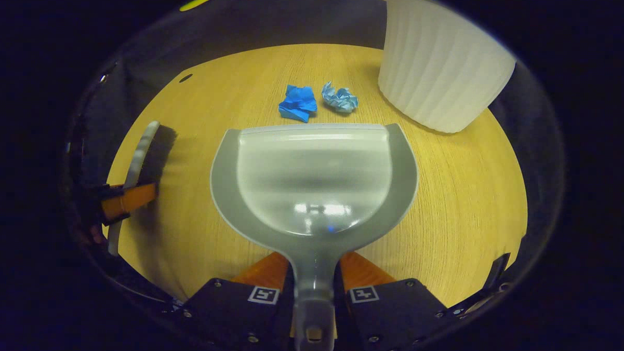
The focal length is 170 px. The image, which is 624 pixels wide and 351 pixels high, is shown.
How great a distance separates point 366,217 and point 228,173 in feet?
0.50

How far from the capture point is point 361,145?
172 mm

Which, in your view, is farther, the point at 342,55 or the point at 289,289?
the point at 342,55

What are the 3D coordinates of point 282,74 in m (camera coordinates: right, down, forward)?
(-0.059, -0.223, 0.265)

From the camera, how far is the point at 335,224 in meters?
0.15

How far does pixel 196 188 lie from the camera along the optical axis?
0.18 m

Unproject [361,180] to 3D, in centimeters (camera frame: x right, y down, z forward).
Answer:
(5.0, 0.6, 16.3)

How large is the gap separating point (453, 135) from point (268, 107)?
307 mm

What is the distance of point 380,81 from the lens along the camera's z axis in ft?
0.71

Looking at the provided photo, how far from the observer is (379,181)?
16.0cm

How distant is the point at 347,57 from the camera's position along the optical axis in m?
0.29

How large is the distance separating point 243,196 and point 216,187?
0.107ft

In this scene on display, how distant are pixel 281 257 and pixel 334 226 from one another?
0.199ft

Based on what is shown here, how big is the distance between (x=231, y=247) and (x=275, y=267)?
8.3cm

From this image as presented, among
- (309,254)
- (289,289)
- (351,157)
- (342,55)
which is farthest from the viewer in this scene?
(342,55)

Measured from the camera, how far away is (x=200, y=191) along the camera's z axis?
180 mm

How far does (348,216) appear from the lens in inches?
6.00

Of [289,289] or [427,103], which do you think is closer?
[289,289]

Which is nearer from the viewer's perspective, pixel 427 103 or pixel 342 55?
pixel 427 103

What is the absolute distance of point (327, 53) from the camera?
303 mm

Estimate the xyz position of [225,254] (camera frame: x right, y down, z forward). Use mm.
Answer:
(-98, 101, 150)

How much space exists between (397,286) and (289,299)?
60 millimetres

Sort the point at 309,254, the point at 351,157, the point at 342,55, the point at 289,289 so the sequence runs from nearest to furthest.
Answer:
the point at 289,289
the point at 309,254
the point at 351,157
the point at 342,55
